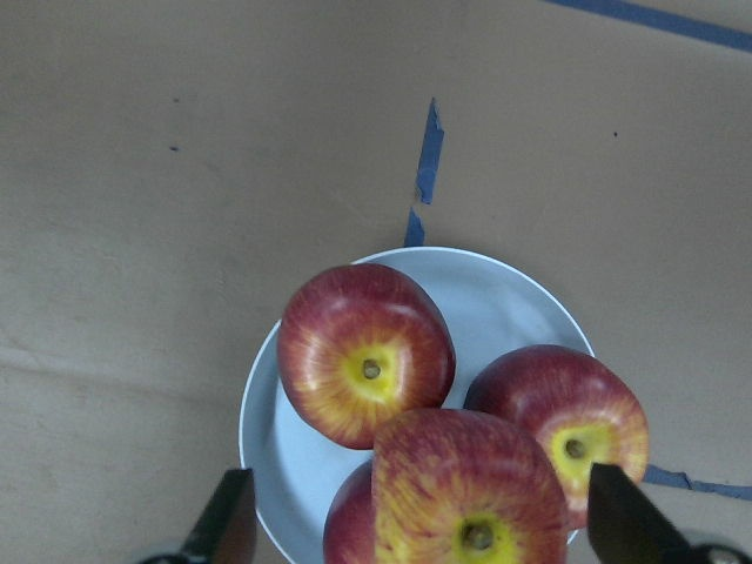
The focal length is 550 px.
how far from the plate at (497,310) are the gripper tips right now
(Unit: cm)
13.3

Which way is the apple at (364,341), left or right of the gripper jaws?
left

How far ahead along the tool axis is the apple at (364,341) from the TCP? (Unit: cm)
5.0

